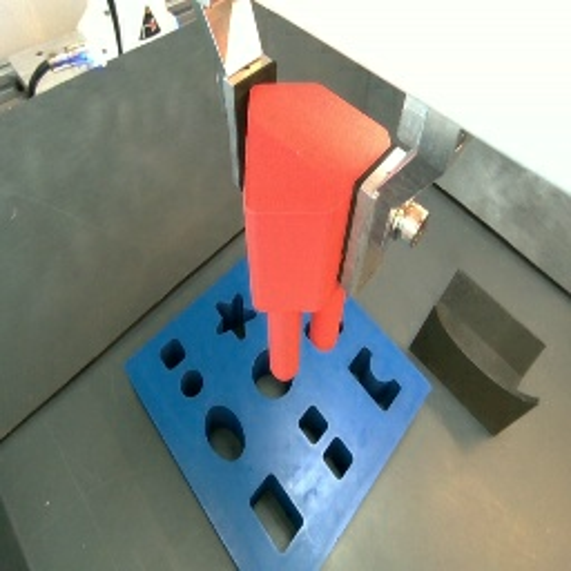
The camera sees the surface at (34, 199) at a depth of 29.6 centimeters.
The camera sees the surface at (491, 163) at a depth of 51.8 centimeters.
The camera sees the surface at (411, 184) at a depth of 10.4 centimeters.
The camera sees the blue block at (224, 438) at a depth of 37.6 centimeters.
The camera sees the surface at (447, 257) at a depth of 52.2 centimeters.
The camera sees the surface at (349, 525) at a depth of 35.1 centimeters.
